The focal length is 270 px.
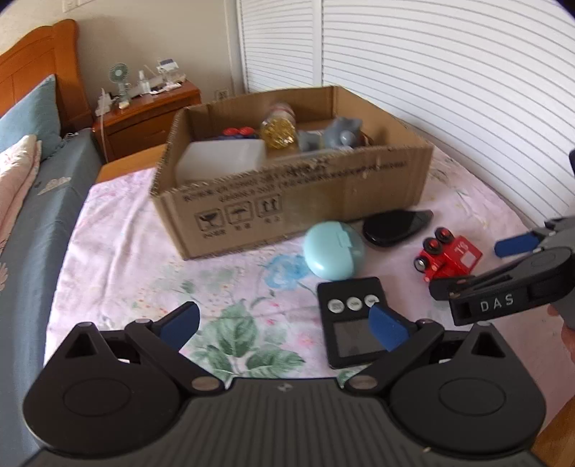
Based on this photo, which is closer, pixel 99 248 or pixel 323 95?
pixel 99 248

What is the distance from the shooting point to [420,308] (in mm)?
187

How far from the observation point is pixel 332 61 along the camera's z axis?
632 millimetres

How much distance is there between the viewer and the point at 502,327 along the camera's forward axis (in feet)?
0.522

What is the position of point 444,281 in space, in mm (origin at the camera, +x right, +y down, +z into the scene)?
(118, 29, 170)

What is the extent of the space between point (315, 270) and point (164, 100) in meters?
1.022

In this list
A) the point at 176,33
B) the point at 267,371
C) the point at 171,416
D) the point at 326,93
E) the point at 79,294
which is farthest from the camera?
the point at 176,33

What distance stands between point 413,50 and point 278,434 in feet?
2.059

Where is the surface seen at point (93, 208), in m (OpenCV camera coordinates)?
(-0.265, -0.046, 0.302)

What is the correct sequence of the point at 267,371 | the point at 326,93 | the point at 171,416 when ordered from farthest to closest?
the point at 326,93, the point at 267,371, the point at 171,416

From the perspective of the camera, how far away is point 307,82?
0.827 m

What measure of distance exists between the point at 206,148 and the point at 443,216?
0.866 feet

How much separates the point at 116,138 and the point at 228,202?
998 millimetres

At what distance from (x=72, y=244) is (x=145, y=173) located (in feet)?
0.494

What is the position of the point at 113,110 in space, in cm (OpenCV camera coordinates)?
(-75.3, -57.7, 89.7)

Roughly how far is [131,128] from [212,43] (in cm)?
69.1

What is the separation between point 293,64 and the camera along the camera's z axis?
848mm

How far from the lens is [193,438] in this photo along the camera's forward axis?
40mm

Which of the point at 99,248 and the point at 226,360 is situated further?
the point at 99,248

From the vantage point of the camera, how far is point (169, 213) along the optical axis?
189mm

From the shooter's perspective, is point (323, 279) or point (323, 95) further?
point (323, 95)

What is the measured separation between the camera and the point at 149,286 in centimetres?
21.6

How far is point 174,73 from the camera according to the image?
1.014 metres
